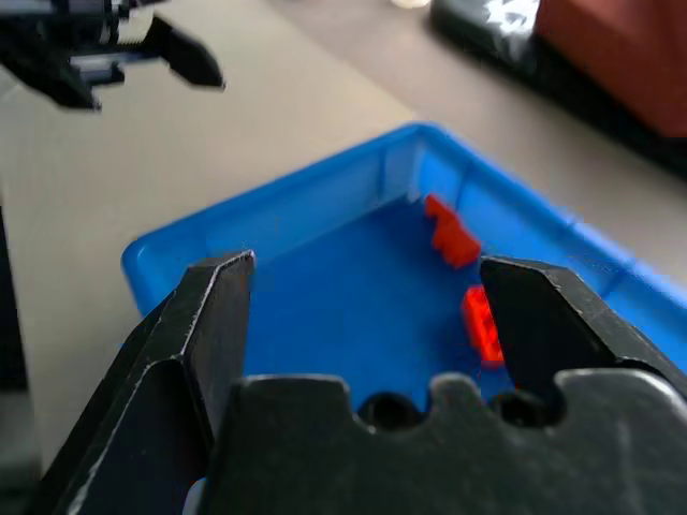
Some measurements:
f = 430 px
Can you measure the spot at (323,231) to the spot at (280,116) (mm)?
182

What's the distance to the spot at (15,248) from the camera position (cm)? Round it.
33

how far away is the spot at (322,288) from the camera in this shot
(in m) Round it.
0.29

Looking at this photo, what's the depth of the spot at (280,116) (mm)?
440

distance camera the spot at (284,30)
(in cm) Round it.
58

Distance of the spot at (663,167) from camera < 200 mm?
no

